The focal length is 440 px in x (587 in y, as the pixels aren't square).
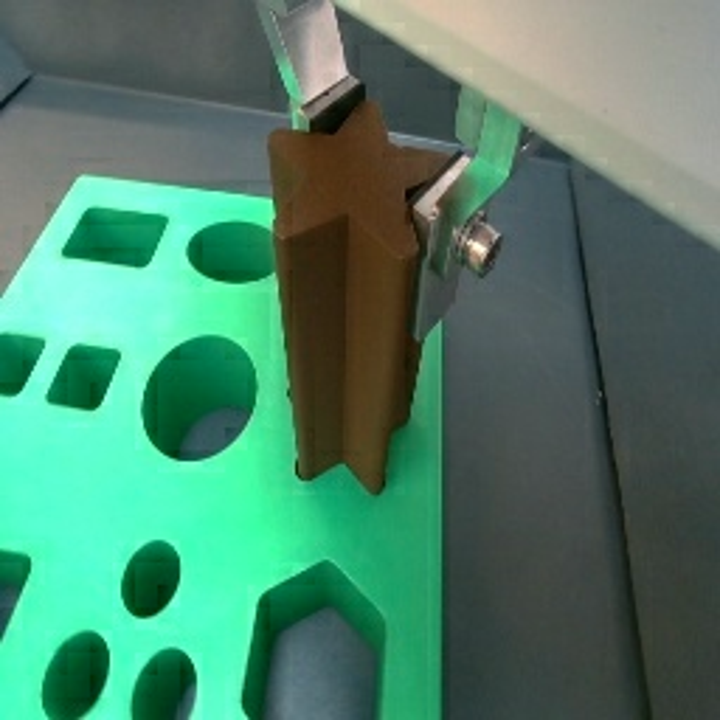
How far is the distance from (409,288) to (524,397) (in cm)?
17.6

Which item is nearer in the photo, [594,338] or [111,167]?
[594,338]

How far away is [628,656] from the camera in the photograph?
0.200 meters

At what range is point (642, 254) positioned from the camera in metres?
0.275

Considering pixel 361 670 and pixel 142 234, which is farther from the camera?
pixel 142 234

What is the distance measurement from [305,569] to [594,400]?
0.196 meters

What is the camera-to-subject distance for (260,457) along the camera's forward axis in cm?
18.7

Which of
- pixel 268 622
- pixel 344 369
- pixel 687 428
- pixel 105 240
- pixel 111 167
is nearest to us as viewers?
pixel 344 369

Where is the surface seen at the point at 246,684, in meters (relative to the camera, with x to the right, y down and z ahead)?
(-0.037, 0.086, 0.153)

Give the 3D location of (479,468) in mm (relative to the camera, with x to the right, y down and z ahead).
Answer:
(70, 45, 242)

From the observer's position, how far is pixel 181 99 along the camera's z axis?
402 millimetres

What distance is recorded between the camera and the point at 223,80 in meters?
0.384

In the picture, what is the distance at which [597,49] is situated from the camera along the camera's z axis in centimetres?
6.2

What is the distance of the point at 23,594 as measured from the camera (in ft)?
0.522

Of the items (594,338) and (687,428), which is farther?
(594,338)

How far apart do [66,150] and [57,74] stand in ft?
0.295

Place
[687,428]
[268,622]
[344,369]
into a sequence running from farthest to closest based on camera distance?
[687,428] > [268,622] > [344,369]

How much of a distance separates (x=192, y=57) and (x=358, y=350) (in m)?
0.337

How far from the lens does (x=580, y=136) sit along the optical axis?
68 millimetres

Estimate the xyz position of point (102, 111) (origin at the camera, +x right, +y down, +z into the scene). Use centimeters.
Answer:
(-22.6, -16.9, 39.4)

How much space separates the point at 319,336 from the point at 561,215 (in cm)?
28.2

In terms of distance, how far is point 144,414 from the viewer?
19.9 cm

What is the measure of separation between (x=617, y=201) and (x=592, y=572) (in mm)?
200
